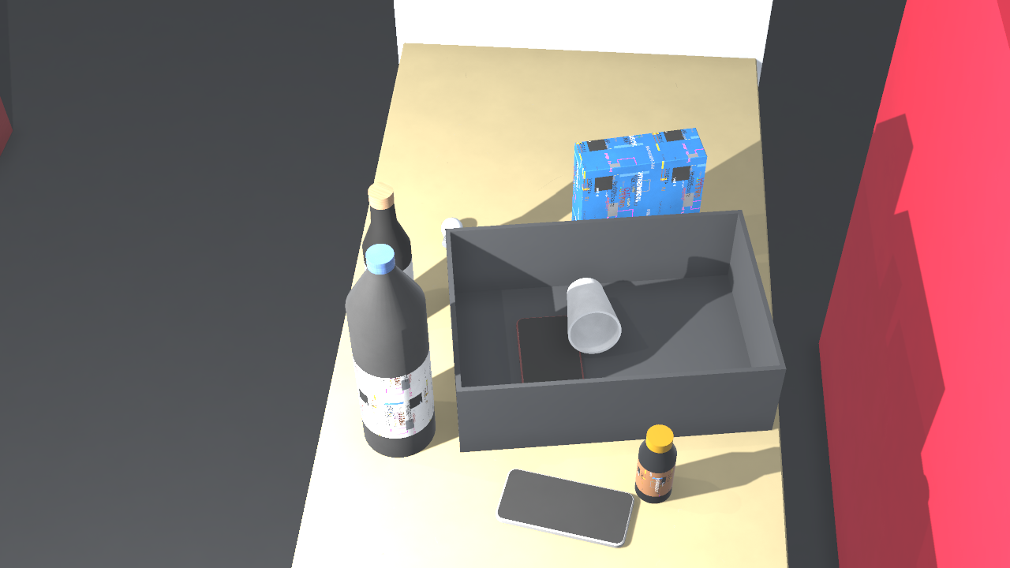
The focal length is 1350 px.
The camera's distance to the phone located at (565, 508) comes out to 1.6m.
The cup located at (592, 325) lies at roughly 1.7m from the camera.
The spot at pixel (844, 306) sits 2.4m from the camera.
Between the spot at pixel (697, 334) and the bottle located at (391, 356), the greater distance from the camera belongs to the spot at pixel (697, 334).
The distance between the lens and the spot at pixel (616, 72) is 2.1m.
The picture puts the spot at pixel (437, 286) at a depth of 1.8m.
The camera sees the spot at pixel (714, 326) at a depth of 1.8m.
The range from the camera to the spot at pixel (469, 119) is 2.0m.
